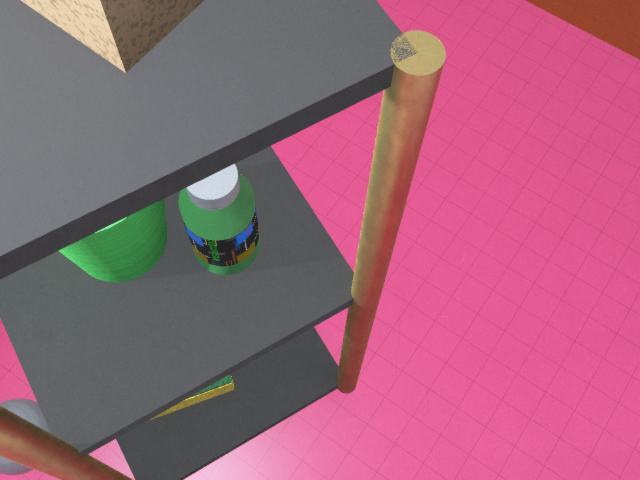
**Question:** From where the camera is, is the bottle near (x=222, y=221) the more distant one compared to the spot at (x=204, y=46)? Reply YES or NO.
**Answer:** YES.

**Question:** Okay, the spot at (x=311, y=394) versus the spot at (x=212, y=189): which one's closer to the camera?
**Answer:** Looks like the spot at (x=212, y=189).

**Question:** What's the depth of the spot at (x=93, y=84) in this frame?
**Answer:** Approximately 0.257 metres.

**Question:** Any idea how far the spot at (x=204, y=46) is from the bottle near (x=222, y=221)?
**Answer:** The distance is about 0.173 metres.

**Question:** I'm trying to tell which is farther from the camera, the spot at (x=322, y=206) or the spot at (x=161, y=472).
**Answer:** The spot at (x=322, y=206).

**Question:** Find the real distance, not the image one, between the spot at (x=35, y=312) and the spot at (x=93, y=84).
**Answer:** Best guess: 0.264 metres.

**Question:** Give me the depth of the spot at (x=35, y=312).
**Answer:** Approximately 0.478 metres.

